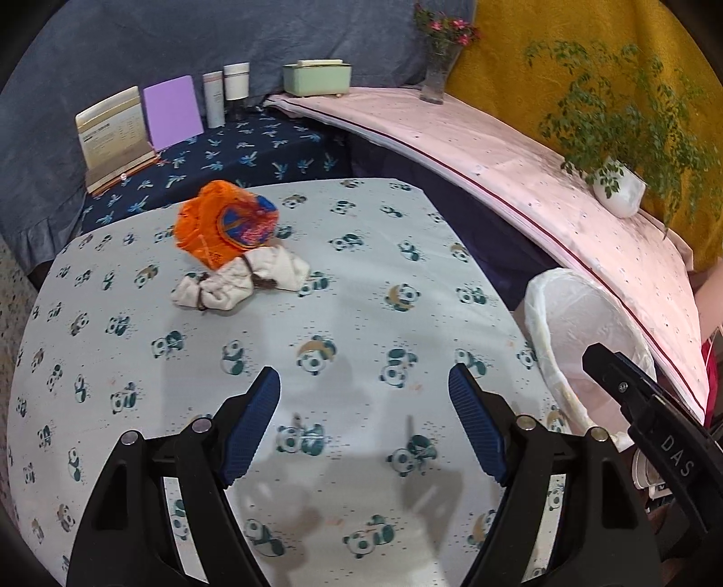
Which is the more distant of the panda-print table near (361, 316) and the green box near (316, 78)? green box
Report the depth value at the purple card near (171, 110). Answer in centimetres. 53.5
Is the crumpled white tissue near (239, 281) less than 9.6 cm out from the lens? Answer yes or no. no
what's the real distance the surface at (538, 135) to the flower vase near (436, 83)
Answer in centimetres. 43.5
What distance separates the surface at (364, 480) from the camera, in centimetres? 16.4
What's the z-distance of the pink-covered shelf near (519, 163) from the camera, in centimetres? 52.6
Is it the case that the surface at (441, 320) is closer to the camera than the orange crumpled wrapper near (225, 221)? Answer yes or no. no
